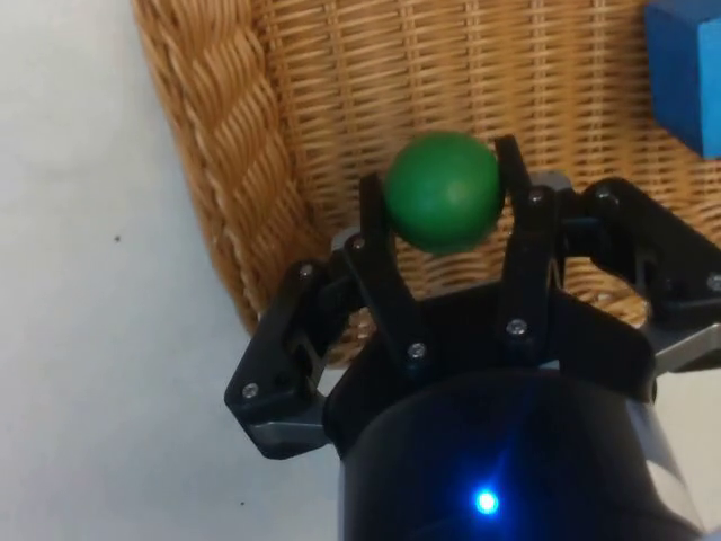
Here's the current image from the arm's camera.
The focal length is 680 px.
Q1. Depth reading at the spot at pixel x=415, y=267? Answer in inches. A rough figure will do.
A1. 13 inches

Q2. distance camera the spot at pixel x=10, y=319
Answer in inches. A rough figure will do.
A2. 14 inches

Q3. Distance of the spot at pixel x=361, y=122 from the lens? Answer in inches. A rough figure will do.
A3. 12 inches

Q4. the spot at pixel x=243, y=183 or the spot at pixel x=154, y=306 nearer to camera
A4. the spot at pixel x=243, y=183

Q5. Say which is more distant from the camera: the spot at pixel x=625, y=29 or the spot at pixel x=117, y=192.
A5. the spot at pixel x=117, y=192

